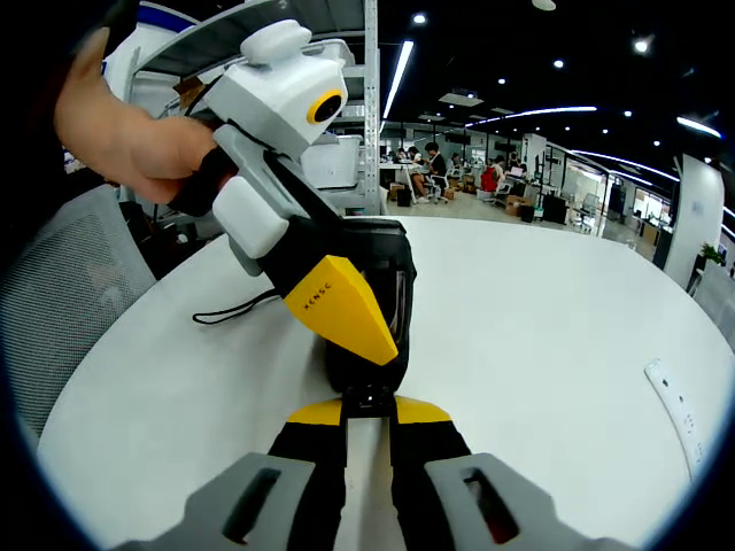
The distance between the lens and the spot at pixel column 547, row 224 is 3.454 m.
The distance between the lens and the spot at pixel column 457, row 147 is 4.996 m.
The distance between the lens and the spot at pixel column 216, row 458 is 0.082 m.
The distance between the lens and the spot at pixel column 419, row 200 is 4.082 m.
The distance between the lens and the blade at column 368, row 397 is 0.113 m.
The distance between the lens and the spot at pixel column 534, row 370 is 0.135 m.
